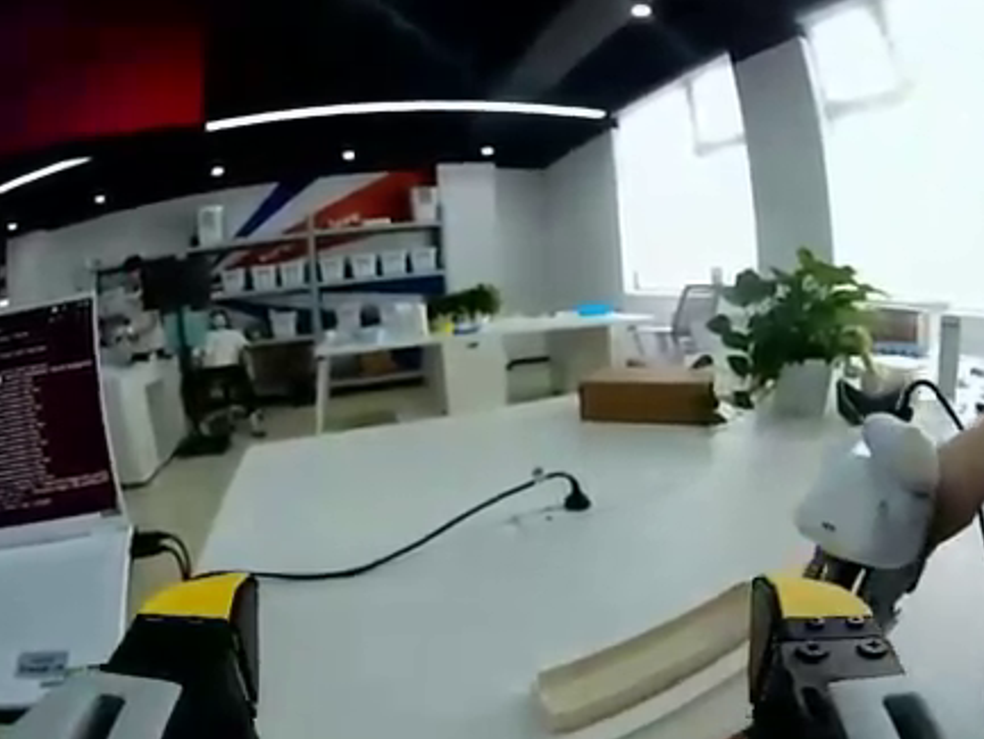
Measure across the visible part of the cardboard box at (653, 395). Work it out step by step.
Physical size ~ 28.3 cm
Edges: (580, 395), (714, 395)
Size in the image = 714 - 580 = 134 px
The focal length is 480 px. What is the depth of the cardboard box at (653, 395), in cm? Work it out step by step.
Distance = focal length * physical size / size in the image = 480 * 28.3 / 134 = 101.4 cm
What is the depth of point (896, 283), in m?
2.109
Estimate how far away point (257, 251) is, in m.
4.833
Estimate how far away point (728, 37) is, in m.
2.833
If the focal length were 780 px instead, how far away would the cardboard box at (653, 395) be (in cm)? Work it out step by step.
Distance = focal length * physical size / size in the image = 780 * 28.3 / 134 = 164.7 cm
